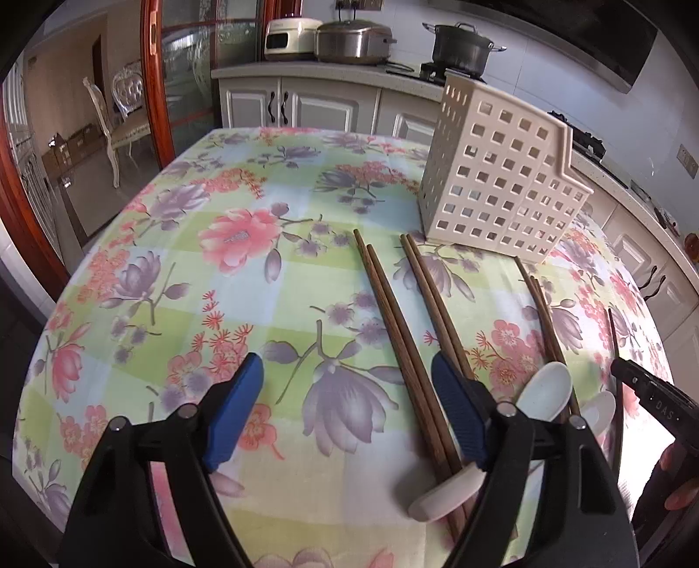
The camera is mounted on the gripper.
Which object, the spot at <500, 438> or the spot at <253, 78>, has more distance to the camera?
The spot at <253, 78>
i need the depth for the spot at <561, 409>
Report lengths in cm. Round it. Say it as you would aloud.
Thirteen centimetres
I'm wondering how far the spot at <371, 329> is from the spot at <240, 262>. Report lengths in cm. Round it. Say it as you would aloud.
Eleven centimetres
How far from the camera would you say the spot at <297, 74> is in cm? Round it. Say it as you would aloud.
Sixty-six centimetres
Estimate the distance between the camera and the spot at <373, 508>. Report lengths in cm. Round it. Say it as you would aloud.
Eleven centimetres
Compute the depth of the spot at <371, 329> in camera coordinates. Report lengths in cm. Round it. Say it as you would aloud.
Eighteen centimetres
